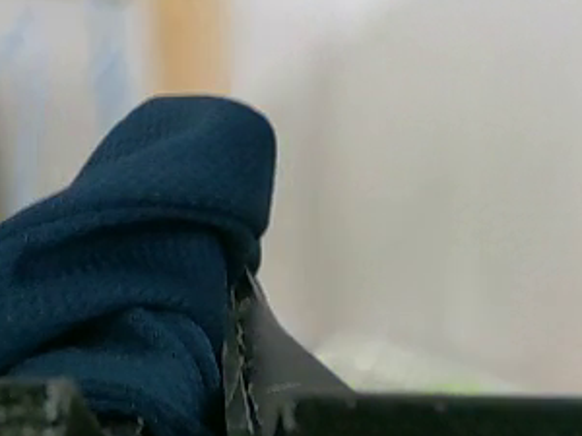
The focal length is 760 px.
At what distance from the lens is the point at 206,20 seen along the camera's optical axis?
12.52 inches

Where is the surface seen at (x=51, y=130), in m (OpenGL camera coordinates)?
(-0.246, 0.088, -0.715)

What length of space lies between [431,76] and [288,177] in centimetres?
16.9

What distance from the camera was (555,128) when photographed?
624 mm

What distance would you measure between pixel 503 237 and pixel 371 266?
5.17 inches

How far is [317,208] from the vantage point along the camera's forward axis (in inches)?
28.42

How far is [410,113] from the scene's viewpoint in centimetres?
63.7

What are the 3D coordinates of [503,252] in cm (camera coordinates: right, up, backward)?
(19.6, -3.3, -71.7)

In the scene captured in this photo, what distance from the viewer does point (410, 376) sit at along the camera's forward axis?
2.700 feet

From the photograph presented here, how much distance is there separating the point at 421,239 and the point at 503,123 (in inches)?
5.83

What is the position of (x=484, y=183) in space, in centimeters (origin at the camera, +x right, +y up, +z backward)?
(16.7, 3.1, -67.1)

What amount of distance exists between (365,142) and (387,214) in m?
0.083

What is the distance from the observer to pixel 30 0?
24.44 inches

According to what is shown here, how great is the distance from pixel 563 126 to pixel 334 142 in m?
0.191

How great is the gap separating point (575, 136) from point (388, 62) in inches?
6.52

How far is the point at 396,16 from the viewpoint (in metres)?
0.581

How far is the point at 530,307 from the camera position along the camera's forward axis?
756 mm

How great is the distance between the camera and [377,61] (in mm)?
609
